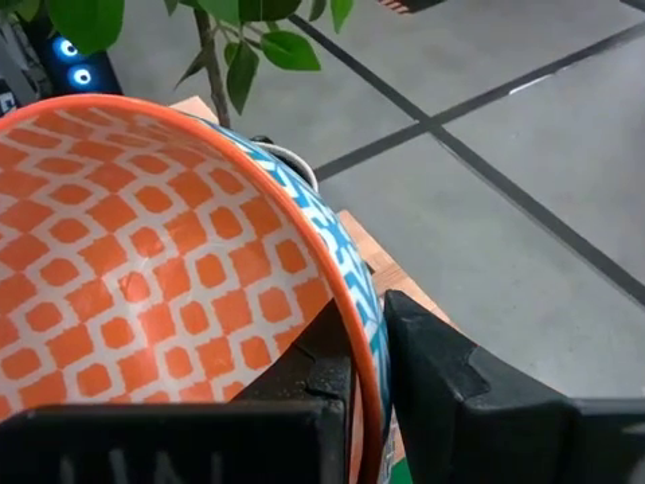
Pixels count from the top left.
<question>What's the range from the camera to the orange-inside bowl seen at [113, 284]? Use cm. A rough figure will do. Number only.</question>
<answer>14</answer>
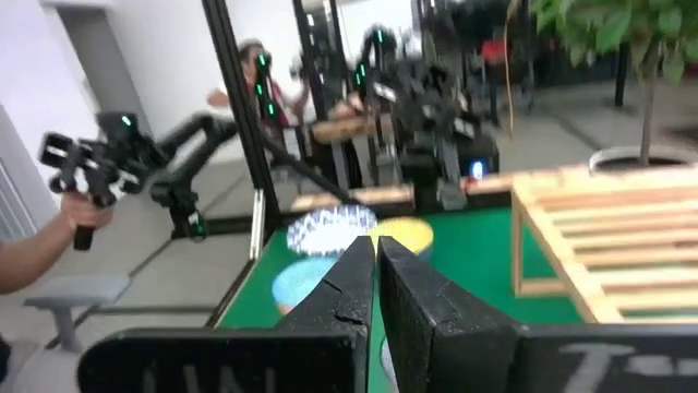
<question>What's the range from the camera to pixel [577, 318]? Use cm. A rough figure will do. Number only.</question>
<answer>44</answer>
